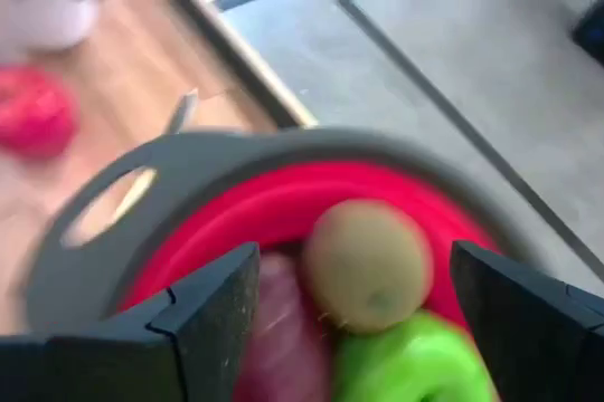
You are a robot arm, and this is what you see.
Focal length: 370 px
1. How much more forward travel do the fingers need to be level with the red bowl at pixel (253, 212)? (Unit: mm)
About 55 millimeters
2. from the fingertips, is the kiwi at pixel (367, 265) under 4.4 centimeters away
Yes
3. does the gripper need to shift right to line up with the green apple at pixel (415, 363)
Yes
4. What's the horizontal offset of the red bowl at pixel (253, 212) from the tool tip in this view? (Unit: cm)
Left 4.4 centimeters
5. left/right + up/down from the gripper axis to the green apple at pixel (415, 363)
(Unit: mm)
Right 24 millimeters / down 56 millimeters
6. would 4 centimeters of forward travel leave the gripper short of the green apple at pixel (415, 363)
No
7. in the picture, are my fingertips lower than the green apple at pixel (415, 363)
No
